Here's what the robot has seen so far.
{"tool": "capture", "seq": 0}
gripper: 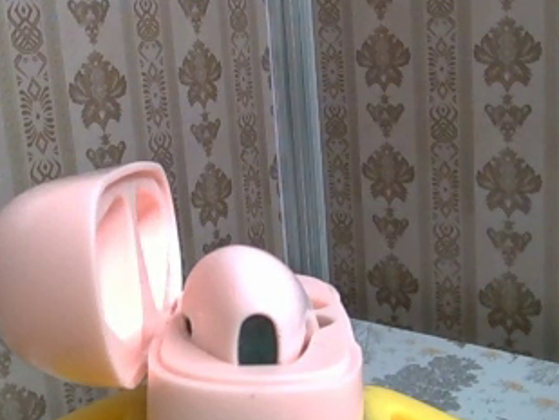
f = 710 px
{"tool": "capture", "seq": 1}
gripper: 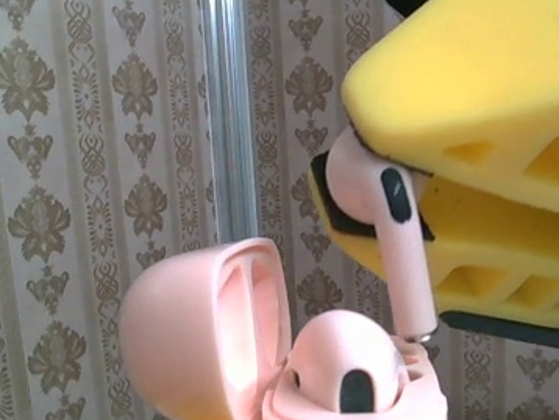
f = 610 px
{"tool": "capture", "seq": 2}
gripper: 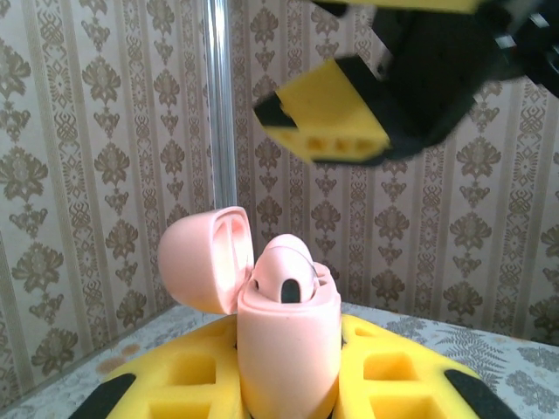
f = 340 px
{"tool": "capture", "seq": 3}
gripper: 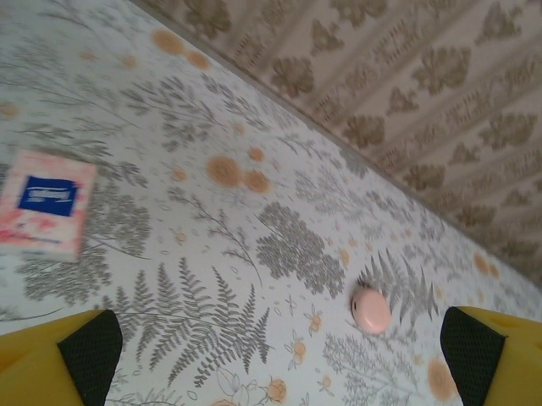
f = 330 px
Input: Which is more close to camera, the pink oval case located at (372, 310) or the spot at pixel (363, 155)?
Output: The pink oval case located at (372, 310) is nearer.
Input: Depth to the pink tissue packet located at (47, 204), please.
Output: It's roughly 230 mm from the lens.
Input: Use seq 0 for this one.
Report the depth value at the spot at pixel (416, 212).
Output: Looks like 826 mm.
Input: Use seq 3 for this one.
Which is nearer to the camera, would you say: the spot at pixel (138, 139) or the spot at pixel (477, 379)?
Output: The nearer one is the spot at pixel (477, 379).
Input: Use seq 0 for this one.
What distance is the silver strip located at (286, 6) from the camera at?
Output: The silver strip located at (286, 6) sits about 829 mm away.
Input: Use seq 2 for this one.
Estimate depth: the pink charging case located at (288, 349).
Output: I'd say 57 mm.
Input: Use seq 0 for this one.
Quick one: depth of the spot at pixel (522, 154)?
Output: Roughly 736 mm from the viewpoint.
